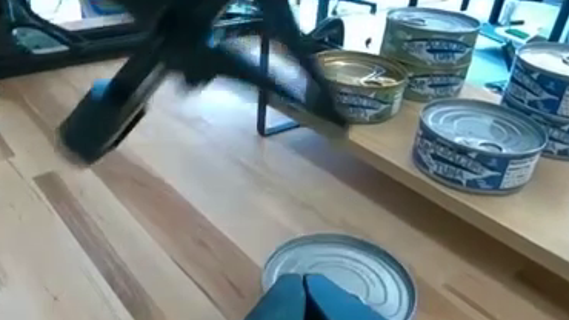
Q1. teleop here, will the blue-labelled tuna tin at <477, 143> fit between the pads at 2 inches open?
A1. No.

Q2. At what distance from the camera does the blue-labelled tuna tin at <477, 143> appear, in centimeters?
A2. About 33.1 centimeters.

